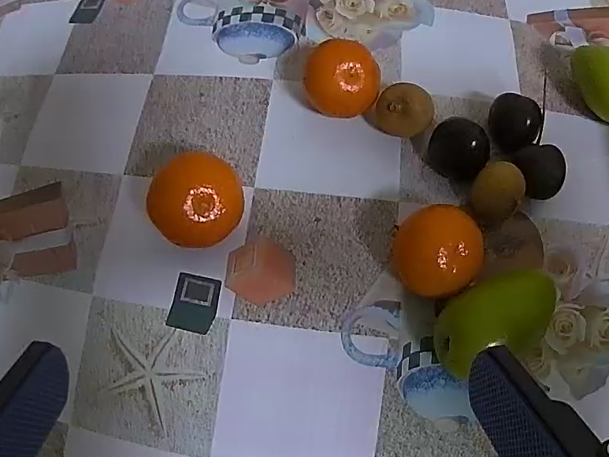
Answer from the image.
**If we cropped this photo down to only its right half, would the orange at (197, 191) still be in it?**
no

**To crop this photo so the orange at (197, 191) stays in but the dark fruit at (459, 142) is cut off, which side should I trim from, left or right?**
right

